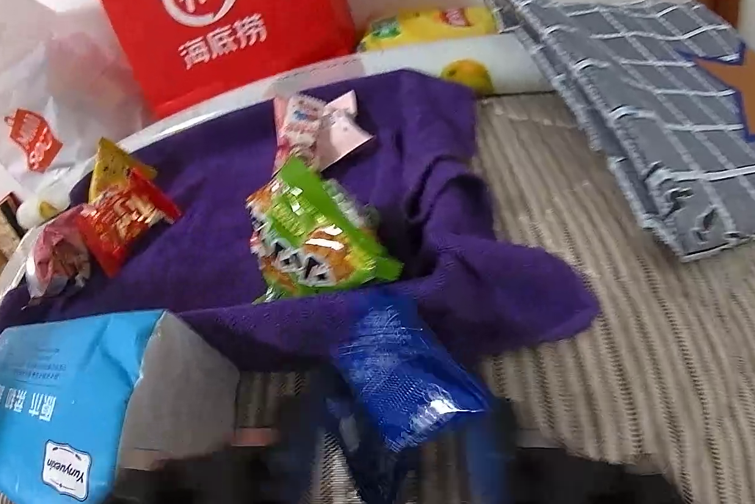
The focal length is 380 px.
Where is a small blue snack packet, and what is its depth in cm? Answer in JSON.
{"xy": [400, 372], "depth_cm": 9.2}
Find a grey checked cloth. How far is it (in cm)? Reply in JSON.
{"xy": [708, 187], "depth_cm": 13.4}
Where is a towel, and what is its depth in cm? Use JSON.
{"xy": [487, 294], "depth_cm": 12.5}
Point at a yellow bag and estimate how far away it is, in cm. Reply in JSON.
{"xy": [410, 27], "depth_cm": 29.9}
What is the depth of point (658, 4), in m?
0.245
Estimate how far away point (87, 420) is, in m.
0.077
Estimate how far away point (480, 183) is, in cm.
15.1
